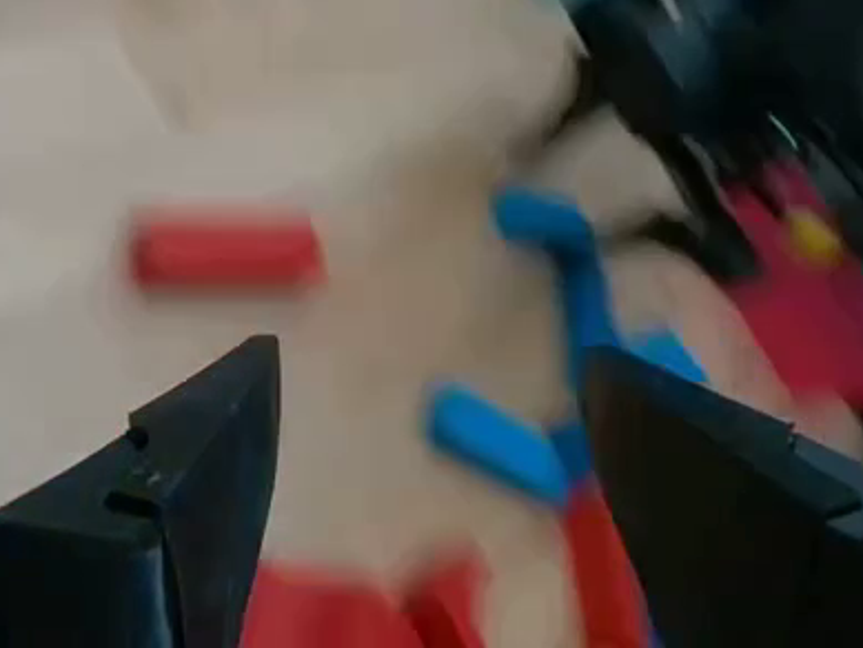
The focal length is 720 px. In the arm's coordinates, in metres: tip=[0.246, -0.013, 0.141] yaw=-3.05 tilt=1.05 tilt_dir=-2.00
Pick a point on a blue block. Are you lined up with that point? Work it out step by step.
Blue block: at (480, 436)
Where the gripper would land if lowered vertically: (60, 515)
Error right in the image ~ 0.173 m
Error up in the image ~ 0.050 m
Image right, in the arm's axes = (cos(yaw), sin(yaw)) = (cos(-3.05), sin(-3.05)) = (-0.996, -0.091)
Image up, in the arm's axes = (-sin(yaw), cos(yaw)) = (0.091, -0.996)
Move = error right * image right + error up * image up = 0.173 * (-0.996, -0.091) + 0.050 * (0.091, -0.996) = (-0.168, -0.066) m
New position = tip + move = (0.246, -0.013) + (-0.168, -0.066) = (0.078, -0.079) m
Length of the move = sqrt((-0.168)**2 + (-0.066)**2) = 0.180 m
Lined up (within 0.02 m)? 0.180 >= 0.02, so no
